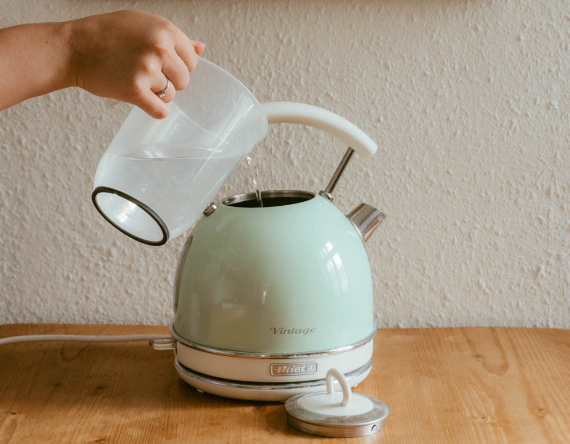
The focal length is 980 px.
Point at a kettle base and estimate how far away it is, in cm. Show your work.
Position in the image: (261, 388)
Opposite edges: (188, 383), (367, 374)
Size in the image = √((367 − 188)² + (383 − 374)²) = 179 px
Real size ≈ 16.2 cm
Depth = focal length × real size / size in the image = 980 × 16.2 / 179 = 88.7 cm
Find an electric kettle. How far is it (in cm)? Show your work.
Position in the image: (243, 247)
Opposite edges: (169, 104), (322, 386)
Size in the image = √((322 − 169)² + (386 − 104)²) = 321 px
Real size ≈ 28.6 cm
Depth = focal length × real size / size in the image = 980 × 28.6 / 321 = 87.3 cm
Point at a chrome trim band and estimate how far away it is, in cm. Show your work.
Position in the image: (269, 354)
Opposite edges: (170, 334), (372, 339)
Size in the image = √((372 − 170)² + (339 − 334)²) = 202 px
Real size ≈ 18.1 cm
Depth = focal length × real size / size in the image = 980 × 18.1 / 202 = 87.8 cm
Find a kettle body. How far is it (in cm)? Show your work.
Position in the image: (273, 277)
Opposite edges: (176, 281), (369, 274)
Size in the image = √((369 − 176)² + (281 − 274)²) = 193 px
Real size ≈ 17.3 cm
Depth = focal length × real size / size in the image = 980 × 17.3 / 193 = 87.8 cm
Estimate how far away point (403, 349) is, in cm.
103.9
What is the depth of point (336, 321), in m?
0.882
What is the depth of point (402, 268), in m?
1.110
